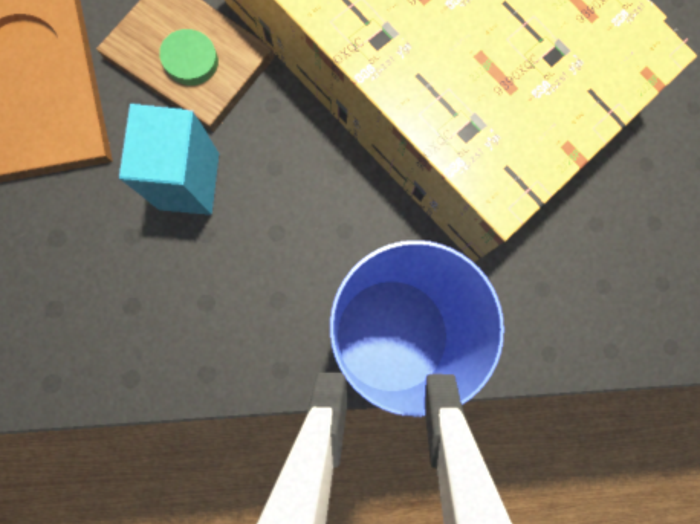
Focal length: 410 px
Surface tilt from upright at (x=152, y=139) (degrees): 90
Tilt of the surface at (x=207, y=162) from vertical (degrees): 0
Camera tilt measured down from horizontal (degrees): 77
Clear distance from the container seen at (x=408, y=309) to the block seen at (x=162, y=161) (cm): 10.5
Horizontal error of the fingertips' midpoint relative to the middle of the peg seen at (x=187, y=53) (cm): 23.5
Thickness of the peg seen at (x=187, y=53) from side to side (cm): 3.5
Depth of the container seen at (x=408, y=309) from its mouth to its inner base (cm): 9.4
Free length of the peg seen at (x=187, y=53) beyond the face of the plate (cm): 0.7
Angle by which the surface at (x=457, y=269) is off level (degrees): 90
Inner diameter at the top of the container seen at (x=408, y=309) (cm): 7.3
